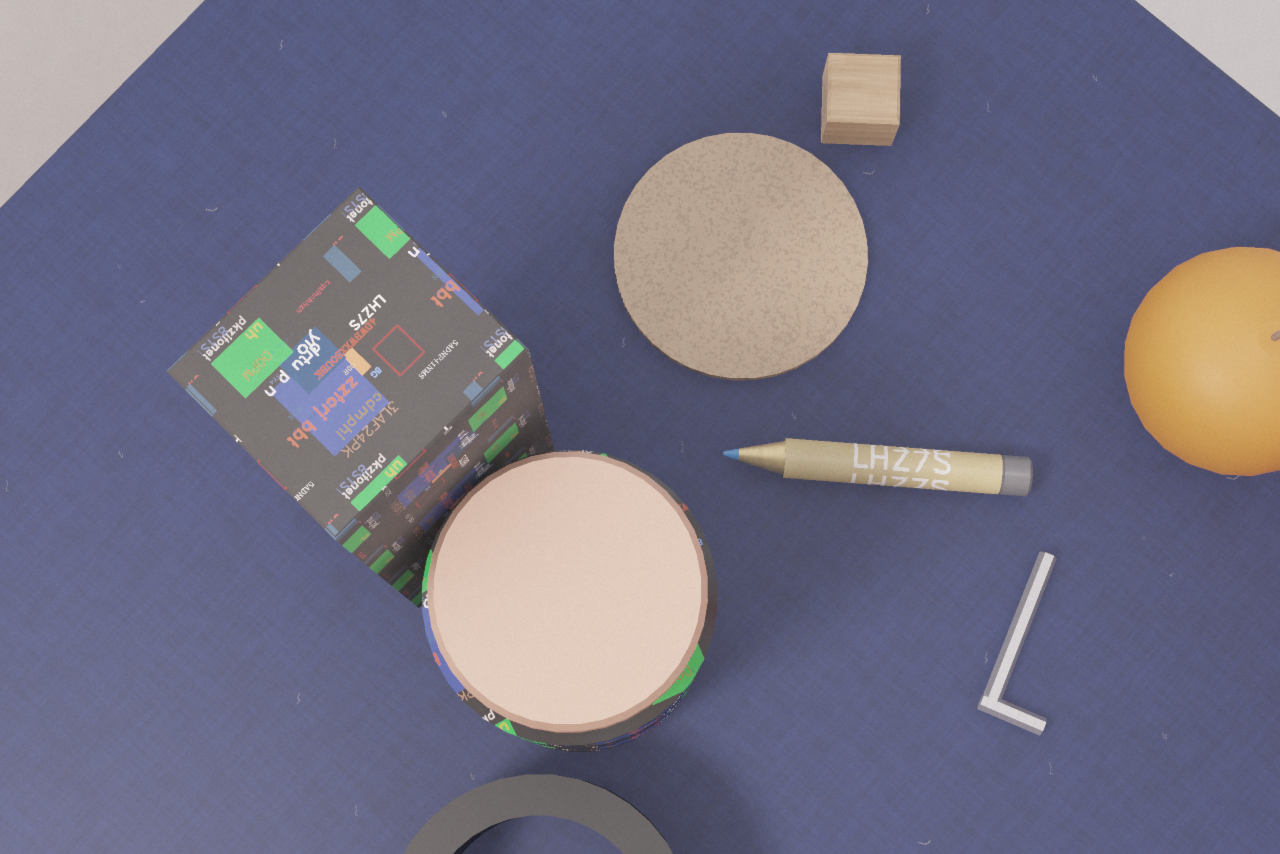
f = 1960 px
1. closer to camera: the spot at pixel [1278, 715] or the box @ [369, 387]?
box @ [369, 387]
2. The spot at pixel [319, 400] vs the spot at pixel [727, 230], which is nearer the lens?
spot at pixel [319, 400]
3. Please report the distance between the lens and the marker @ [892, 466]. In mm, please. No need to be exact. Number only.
704
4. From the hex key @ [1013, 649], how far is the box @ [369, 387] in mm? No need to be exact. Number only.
287
